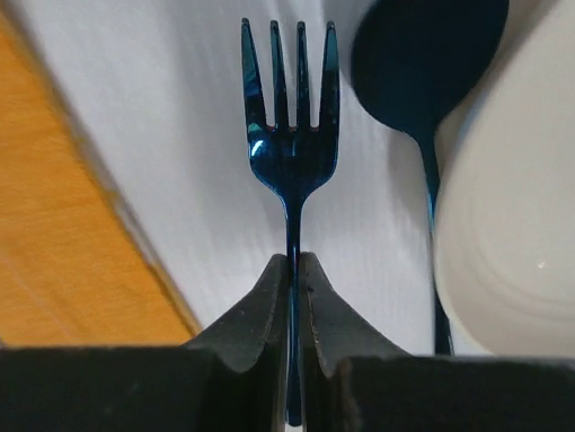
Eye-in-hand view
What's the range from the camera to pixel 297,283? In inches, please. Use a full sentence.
The camera is separated from pixel 297,283 by 4.6 inches.
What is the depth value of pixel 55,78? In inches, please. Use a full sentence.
Pixel 55,78 appears at a camera distance of 4.8 inches.
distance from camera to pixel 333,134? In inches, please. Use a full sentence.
The camera is separated from pixel 333,134 by 4.7 inches.
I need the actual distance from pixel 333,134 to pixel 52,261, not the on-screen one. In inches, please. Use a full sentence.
Between pixel 333,134 and pixel 52,261, the distance is 4.4 inches.
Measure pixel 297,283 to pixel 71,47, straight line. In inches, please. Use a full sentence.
The estimated distance from pixel 71,47 to pixel 297,283 is 3.4 inches.
